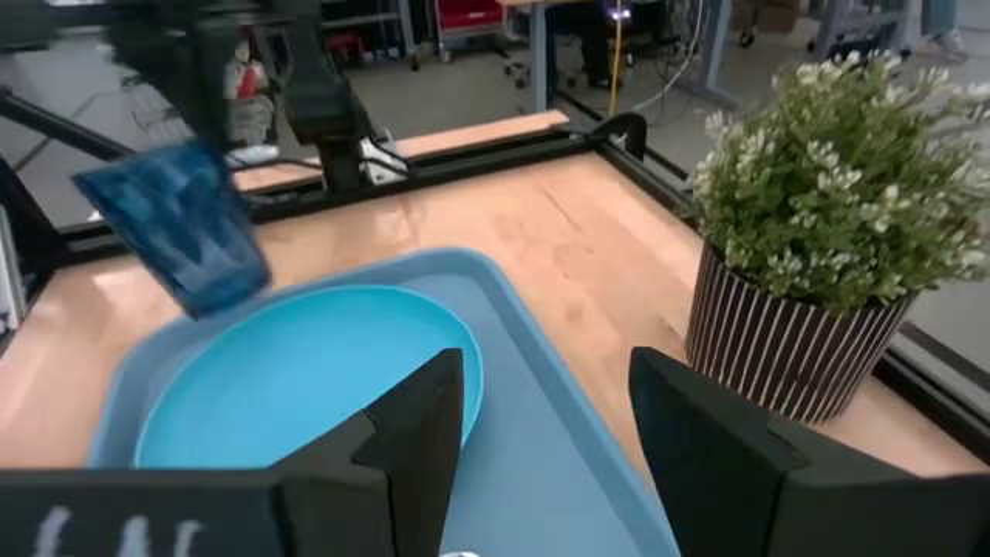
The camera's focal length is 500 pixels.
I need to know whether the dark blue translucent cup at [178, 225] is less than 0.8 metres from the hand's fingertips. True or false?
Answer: True.
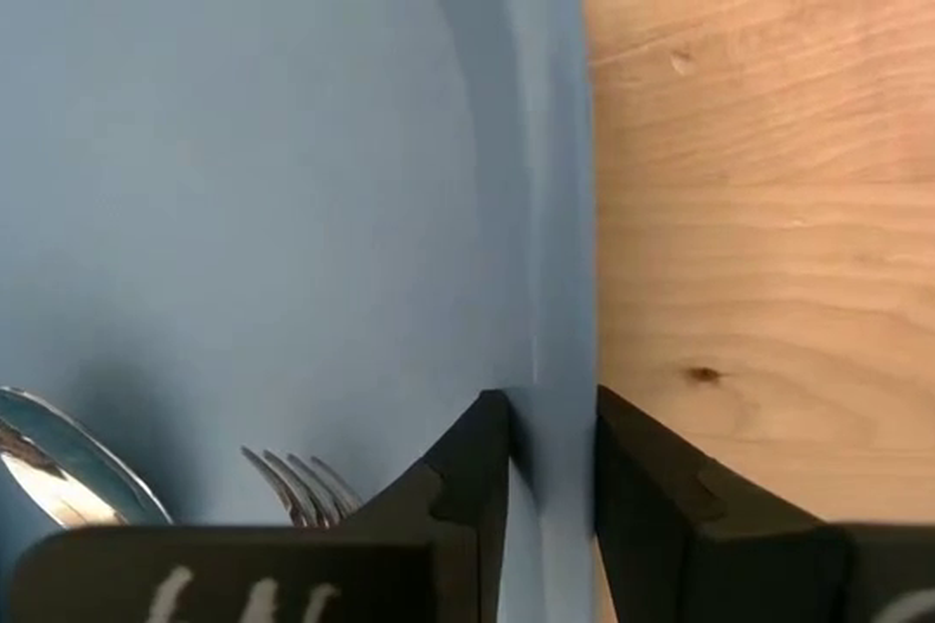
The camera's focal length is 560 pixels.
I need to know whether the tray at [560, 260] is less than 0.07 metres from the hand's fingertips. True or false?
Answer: True.
